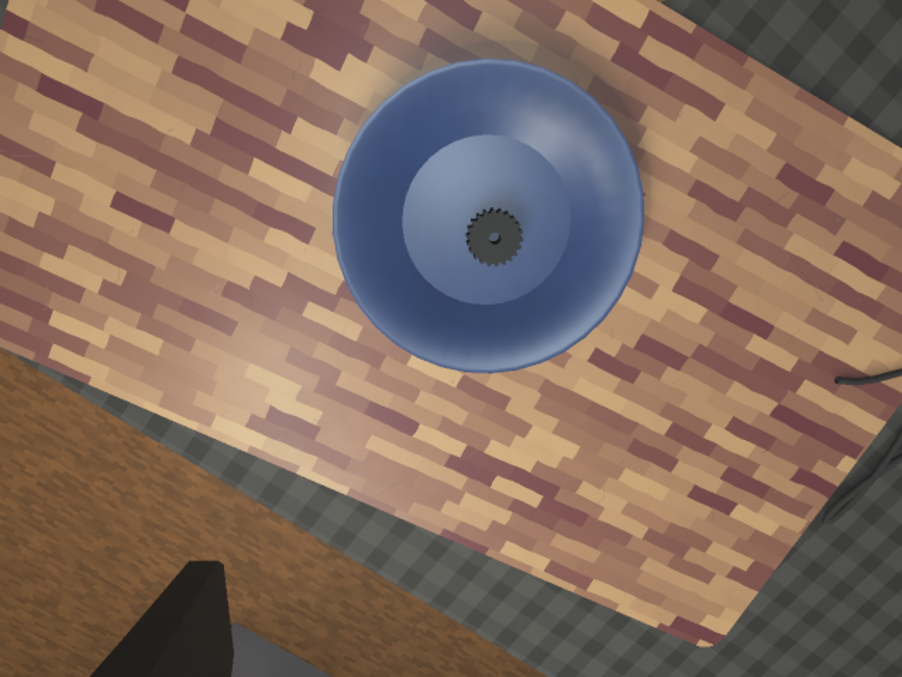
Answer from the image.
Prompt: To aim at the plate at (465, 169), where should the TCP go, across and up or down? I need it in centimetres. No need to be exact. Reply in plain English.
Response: 1 cm to the left and 4 cm up, then it's aligned.

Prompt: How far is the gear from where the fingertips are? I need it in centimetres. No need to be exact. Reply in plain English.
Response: The gear is 28 cm away.

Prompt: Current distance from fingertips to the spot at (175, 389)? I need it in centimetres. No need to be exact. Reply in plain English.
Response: My estimate: 36 cm.

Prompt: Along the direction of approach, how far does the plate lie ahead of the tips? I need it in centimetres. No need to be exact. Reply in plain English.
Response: Approx. 29 cm.

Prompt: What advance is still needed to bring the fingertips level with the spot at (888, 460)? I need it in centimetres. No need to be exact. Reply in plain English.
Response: 29 cm ahead.

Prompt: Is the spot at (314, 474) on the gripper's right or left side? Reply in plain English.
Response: From what I can see, left.

